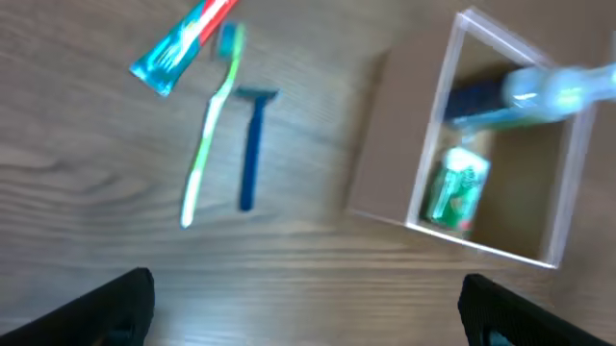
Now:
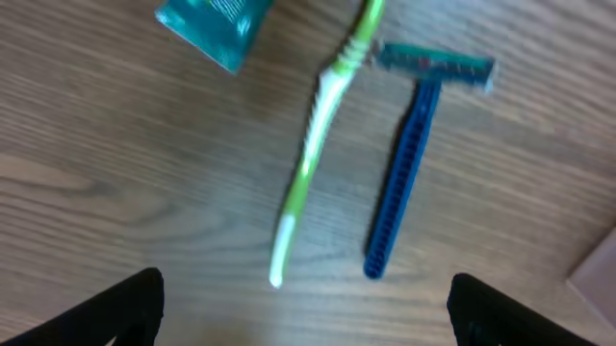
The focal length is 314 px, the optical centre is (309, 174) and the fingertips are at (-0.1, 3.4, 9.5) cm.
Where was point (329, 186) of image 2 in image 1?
[216, 159]
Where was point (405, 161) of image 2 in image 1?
[255, 142]
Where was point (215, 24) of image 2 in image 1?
[160, 72]
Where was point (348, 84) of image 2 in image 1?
[223, 104]
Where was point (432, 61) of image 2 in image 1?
[258, 91]
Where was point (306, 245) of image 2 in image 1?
[203, 198]
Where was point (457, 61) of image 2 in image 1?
[268, 91]
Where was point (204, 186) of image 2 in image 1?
[138, 163]
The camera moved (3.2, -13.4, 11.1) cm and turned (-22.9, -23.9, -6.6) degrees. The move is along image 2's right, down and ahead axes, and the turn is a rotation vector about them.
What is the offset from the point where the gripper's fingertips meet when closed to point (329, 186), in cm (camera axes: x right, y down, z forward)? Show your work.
Same point in image 1: (216, 159)
Lens distortion: small
With the camera's turn undone = (216, 159) rotated by (22.9, 23.9, 6.6) degrees = (359, 21)
Disparity in y = 21 - 186 = -165 px
Pixels from centre = 21 - 174 = -153 px
Depth = (focal length · move down - pixels from centre · move ahead) / disparity = (314 · (-13.4) - (-153) · 11.1) / (-165) = (-4207.6 - (-1698.3)) / (-165) = -2509.3 / (-165) = 15.2 cm
Right of the camera = (x - centre x) · depth / focal length = (329 - 309) · 15.2 / 314 = 1.0 cm
Down from the camera = (y - centre y) · depth / focal length = (186 - 174) · 15.2 / 314 = 0.6 cm
From the fingertips = (right, down, depth) - fingertips = (1.0, 0.6, 15.2) - (-0.1, 3.4, 9.5) = (1.1, -2.8, 5.7) cm
Is that point where the fingertips would close? no
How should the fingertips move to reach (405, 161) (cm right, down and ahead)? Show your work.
Same point in image 1: (255, 142)
Lens distortion: small
With the camera's turn undone = (255, 142) rotated by (22.9, 23.9, 6.6) degrees = (405, -1)
Disparity in y = -1 - 161 = -162 px
Pixels from centre = -1 - 174 = -175 px
Depth = (focal length · move down - pixels from centre · move ahead) / disparity = (314 · (-13.4) - (-175) · 11.1) / (-162) = (-4207.6 - (-1942.5)) / (-162) = -2265.1 / (-162) = 14.0 cm
Right of the camera = (x - centre x) · depth / focal length = (405 - 309) · 14.0 / 314 = 4.3 cm
Down from the camera = (y - centre y) · depth / focal length = (161 - 174) · 14.0 / 314 = -0.6 cm
From the fingertips = (right, down, depth) - fingertips = (4.3, -0.6, 14.0) - (-0.1, 3.4, 9.5) = (4.4, -4.0, 4.5) cm
Is that point where the fingertips would close? no
